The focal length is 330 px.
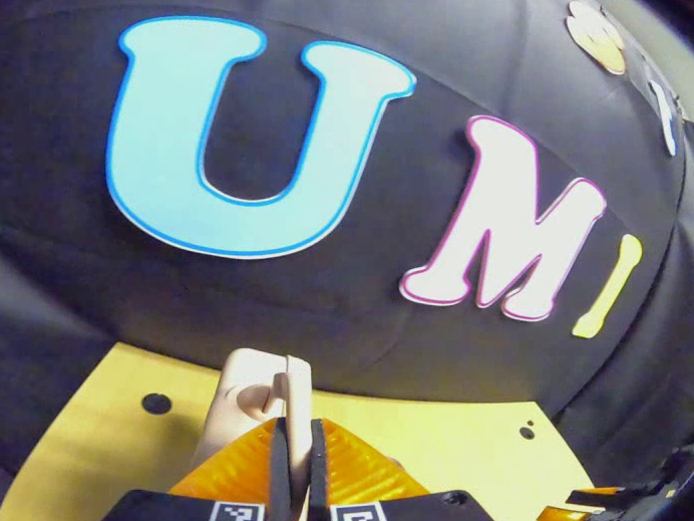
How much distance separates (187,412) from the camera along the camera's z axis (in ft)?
1.390

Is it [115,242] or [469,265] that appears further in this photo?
[469,265]

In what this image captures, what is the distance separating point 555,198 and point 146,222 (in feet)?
1.898

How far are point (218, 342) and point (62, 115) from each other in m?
0.438

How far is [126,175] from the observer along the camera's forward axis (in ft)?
0.920

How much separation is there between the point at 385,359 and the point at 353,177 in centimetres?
34.5

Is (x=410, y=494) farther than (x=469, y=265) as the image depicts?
No

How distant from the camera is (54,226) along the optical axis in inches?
11.60

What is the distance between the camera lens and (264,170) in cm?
31.9

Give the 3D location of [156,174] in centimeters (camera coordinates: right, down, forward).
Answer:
(-19.9, -10.9, 28.9)

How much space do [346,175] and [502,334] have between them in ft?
1.448

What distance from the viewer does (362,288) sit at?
1.426 feet

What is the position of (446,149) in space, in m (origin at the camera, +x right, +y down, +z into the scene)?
(0.127, -0.156, 0.365)

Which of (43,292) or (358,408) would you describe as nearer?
(43,292)

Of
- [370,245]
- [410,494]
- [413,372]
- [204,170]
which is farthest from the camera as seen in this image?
[413,372]

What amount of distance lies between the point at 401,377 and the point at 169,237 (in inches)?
18.39

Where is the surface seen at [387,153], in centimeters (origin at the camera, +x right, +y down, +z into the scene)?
(5.0, -14.0, 35.1)

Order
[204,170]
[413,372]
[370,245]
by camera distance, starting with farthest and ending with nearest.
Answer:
[413,372], [370,245], [204,170]

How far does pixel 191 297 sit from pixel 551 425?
3.198 ft

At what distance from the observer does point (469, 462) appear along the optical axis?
0.499m

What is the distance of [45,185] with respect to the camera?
26.2 cm

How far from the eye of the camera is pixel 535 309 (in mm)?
533

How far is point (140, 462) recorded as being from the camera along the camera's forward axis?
0.297 m
